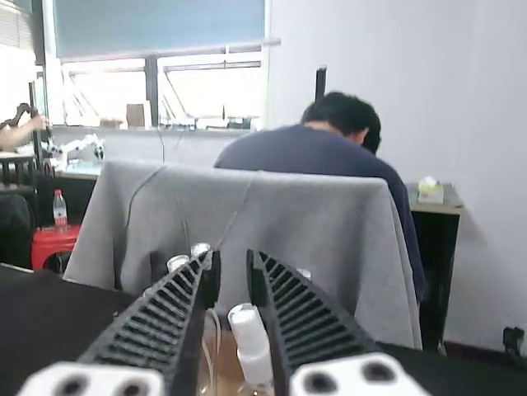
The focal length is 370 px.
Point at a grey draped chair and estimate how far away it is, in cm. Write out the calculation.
Location: (248, 214)
Edges: (87, 212), (410, 265)
Span in the image = √((410 − 87)² + (265 − 212)²) = 327 px
True span ≈ 49.4 cm
Distance = focal length × true span ÷ span in the image = 370 × 49.4 ÷ 327 = 55.9 cm
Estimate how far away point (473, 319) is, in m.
1.622
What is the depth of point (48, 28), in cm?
282.9
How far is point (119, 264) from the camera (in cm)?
63.2
